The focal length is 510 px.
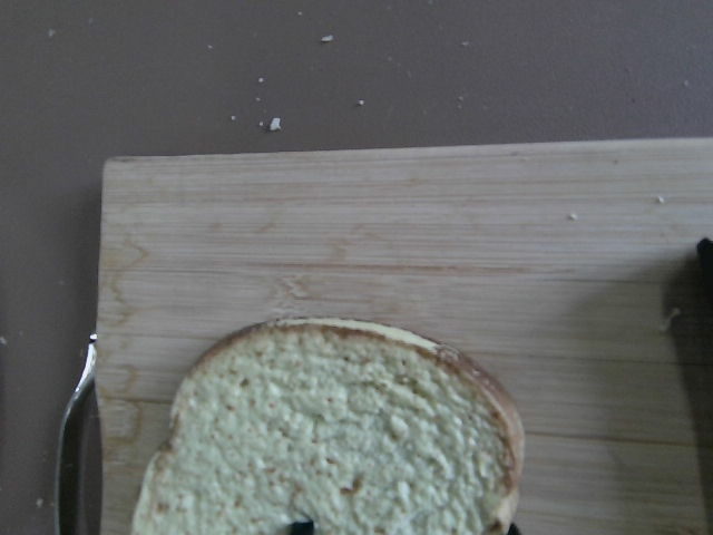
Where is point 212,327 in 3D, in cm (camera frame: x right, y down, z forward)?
(-5.0, 2.1, 17.8)

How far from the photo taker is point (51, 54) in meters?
0.22

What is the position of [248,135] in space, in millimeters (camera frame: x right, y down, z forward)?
(-41, -50, 196)

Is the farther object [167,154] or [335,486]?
[167,154]

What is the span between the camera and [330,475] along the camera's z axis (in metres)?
0.15

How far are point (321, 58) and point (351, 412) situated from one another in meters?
0.13

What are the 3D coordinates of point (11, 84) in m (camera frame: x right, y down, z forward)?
(-0.149, -0.078, 0.220)

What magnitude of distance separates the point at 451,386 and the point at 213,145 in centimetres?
12.7

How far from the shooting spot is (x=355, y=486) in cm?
14.6

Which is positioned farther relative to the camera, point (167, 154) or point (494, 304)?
point (167, 154)

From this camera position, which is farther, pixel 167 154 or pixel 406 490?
pixel 167 154

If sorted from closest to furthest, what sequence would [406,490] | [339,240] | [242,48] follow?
[406,490]
[339,240]
[242,48]

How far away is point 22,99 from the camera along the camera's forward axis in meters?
0.22

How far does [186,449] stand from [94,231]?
102 mm

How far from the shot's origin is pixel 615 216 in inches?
6.07

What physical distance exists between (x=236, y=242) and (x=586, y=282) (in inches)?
4.47

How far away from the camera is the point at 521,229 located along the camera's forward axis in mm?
159

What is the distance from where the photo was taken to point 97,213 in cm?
20.7

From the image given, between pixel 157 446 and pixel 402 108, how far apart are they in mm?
147

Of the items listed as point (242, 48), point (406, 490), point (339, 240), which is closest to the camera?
point (406, 490)

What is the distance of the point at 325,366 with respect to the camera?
15.0 centimetres

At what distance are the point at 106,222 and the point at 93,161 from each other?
38 millimetres

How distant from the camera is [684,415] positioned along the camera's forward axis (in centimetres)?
14.8
